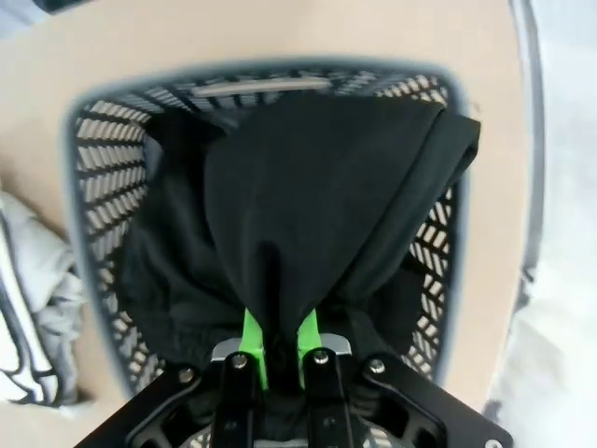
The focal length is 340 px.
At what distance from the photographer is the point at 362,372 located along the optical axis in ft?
0.322

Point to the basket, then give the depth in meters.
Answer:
[94,159], 0.171 meters

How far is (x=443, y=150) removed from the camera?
133 millimetres

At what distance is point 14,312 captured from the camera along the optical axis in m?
0.226

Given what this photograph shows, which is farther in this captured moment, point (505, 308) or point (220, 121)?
point (505, 308)

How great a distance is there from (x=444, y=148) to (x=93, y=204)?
0.608 feet

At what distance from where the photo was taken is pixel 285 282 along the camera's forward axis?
0.124 meters

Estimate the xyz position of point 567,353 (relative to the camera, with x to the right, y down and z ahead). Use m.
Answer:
(1.198, 0.537, 1.090)

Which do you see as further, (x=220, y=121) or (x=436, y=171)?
(x=220, y=121)

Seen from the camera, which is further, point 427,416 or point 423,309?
point 423,309

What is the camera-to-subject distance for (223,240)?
13.8 cm

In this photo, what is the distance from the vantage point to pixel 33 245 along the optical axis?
0.231 meters

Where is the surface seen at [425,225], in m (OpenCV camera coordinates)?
(0.087, -0.005, 0.221)

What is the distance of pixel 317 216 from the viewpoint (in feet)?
0.420

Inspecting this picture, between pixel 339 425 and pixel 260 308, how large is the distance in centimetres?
5.7

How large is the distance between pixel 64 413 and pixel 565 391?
1.774m

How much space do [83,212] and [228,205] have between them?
9.0 centimetres

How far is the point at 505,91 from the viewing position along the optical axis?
29.3 cm

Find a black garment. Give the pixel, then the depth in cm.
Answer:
(317, 215), 12.8 cm
